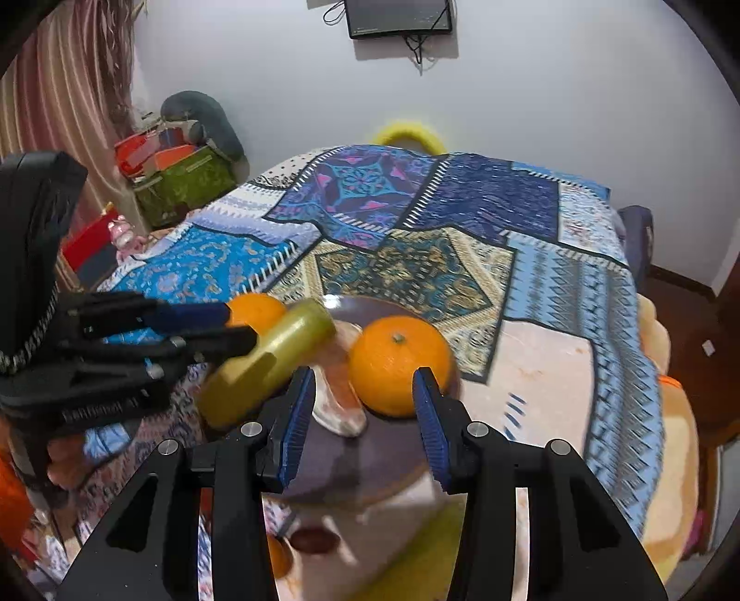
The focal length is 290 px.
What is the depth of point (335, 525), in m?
0.14
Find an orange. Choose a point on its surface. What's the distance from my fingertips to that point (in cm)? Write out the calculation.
Where the fingertips would meet: at (363, 385), depth ≈ 12.9 cm
Orange: at (398, 361), depth ≈ 16.2 cm
Ahead = object depth − fingertip depth = 16.2 − 12.9 = 3.3 cm
Right of the fingertips ≈ 2.0 cm
Down from the fingertips ≈ -0.5 cm
Total distance = √(ahead² + right² + down²) = √(3.3² + 2.0² + (-0.5)²) = 3.9 cm
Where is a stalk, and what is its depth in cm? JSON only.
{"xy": [273, 356], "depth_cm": 17.4}
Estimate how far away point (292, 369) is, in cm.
18.0
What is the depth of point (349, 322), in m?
0.25
